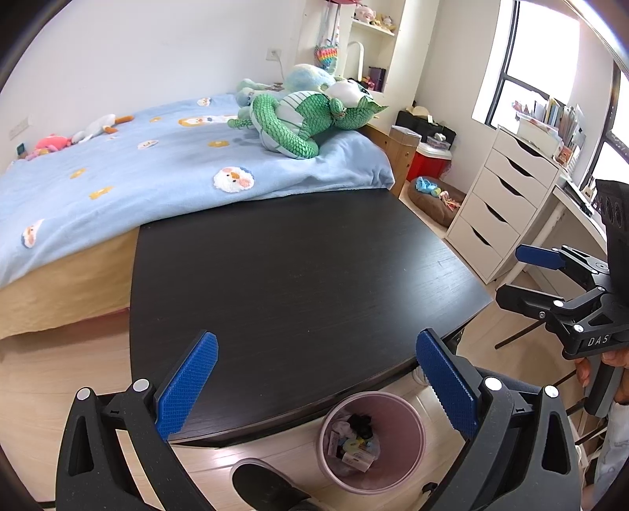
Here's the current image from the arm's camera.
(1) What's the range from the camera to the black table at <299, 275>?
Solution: That's 13.9 inches.
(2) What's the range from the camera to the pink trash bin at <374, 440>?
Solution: That's 18.9 inches.
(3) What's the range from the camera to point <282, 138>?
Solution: That's 19.0 inches.
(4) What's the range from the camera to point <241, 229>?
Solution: That's 16.0 inches.
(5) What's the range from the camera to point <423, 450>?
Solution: That's 12.7 inches.
